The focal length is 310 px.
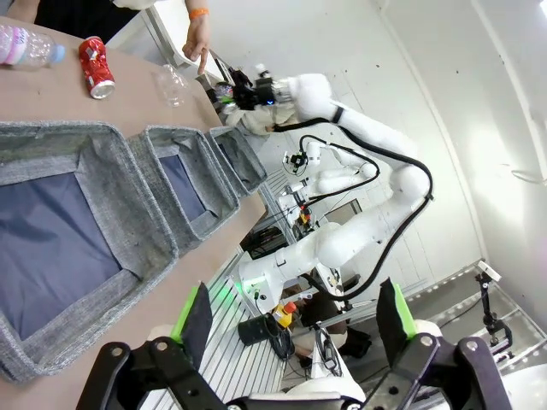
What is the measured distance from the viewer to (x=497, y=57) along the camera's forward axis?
161.7 centimetres

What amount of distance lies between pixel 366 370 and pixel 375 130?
10.847ft

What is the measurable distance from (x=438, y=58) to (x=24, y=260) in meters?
3.292

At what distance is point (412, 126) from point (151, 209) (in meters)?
3.578

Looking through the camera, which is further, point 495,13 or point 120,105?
point 495,13

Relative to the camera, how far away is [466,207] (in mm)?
3427

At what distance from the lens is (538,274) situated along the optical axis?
2133 millimetres

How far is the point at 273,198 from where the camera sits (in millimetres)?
2116

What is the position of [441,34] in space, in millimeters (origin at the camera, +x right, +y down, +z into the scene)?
(1485, -1580, 2186)

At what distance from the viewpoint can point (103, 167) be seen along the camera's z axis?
1.336 ft

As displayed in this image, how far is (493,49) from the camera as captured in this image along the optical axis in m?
1.612

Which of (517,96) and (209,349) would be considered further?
(517,96)

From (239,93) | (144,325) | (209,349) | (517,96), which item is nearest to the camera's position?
(144,325)

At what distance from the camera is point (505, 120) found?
6.313ft

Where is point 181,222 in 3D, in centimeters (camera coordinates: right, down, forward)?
(-15.3, 2.0, 48.7)

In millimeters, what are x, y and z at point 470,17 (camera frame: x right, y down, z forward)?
(1440, -1429, 1644)

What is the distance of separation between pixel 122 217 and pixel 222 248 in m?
0.342

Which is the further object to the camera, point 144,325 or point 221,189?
point 221,189

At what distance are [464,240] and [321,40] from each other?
3.093 meters

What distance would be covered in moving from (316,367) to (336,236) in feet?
1.640

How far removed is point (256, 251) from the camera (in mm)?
2528

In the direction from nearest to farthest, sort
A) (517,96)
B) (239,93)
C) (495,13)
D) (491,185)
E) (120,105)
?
(120,105)
(239,93)
(495,13)
(517,96)
(491,185)

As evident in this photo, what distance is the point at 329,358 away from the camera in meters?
1.173
